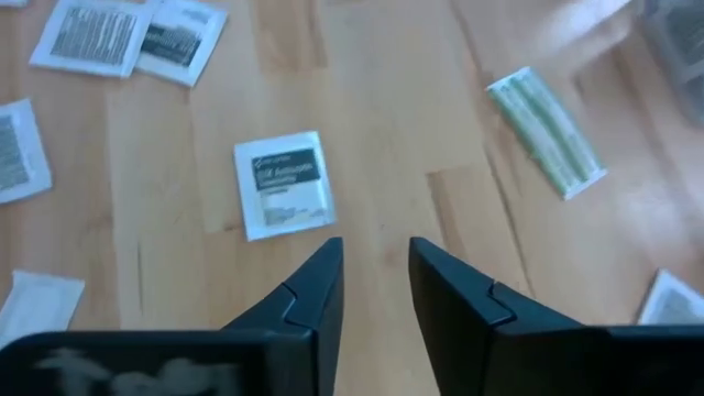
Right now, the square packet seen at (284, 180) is 10.9cm from the gripper tips.
